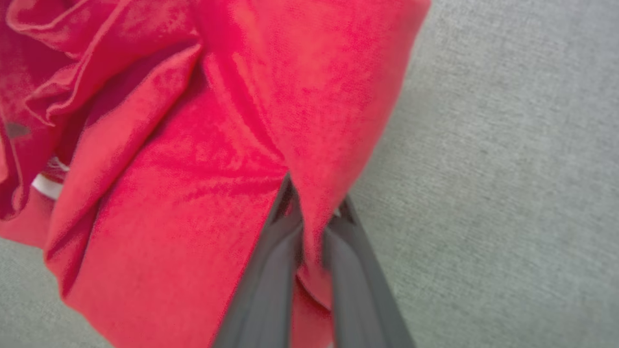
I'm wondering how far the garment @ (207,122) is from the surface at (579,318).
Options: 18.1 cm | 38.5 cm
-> 18.1 cm
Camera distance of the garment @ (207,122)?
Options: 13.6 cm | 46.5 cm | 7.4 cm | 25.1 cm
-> 13.6 cm
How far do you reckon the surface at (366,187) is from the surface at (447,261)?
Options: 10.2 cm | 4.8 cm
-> 4.8 cm
